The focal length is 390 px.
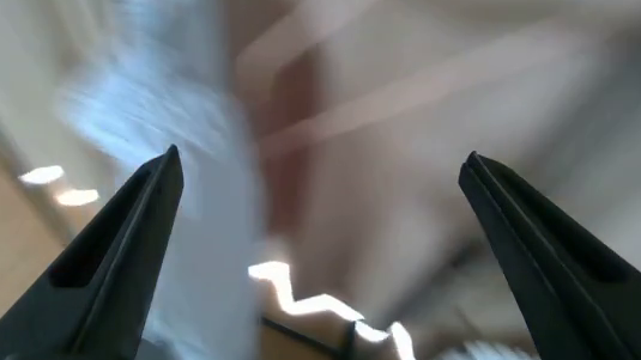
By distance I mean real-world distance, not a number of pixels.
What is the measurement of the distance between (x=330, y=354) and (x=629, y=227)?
814mm

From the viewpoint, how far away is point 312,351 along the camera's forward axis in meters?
1.058

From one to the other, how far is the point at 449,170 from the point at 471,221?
0.373 feet

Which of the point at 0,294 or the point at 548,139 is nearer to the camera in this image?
the point at 548,139

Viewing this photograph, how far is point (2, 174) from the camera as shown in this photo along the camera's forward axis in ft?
3.835

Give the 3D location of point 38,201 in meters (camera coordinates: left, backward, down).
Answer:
(0.900, -1.174, 0.069)

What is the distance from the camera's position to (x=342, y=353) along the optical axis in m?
1.069

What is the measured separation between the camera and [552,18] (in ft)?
1.081

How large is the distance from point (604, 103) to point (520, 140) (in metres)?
0.081

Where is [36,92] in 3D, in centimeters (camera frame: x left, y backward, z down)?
(55.0, -71.1, -17.0)

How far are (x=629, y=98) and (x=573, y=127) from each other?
50mm

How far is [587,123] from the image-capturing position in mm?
385

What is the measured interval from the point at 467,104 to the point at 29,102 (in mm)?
799

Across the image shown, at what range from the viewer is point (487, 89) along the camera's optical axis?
39.9 centimetres

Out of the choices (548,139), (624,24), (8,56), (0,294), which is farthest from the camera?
(0,294)

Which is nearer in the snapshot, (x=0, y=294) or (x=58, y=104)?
(x=58, y=104)

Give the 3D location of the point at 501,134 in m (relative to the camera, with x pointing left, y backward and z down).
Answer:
(-0.196, -0.432, -0.049)

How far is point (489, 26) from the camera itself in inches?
14.02

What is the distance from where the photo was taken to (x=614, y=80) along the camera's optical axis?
346mm

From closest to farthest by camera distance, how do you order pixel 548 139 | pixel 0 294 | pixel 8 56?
pixel 548 139
pixel 8 56
pixel 0 294

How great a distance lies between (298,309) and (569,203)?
0.821 meters

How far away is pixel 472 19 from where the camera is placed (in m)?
0.358

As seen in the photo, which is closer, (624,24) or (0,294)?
(624,24)
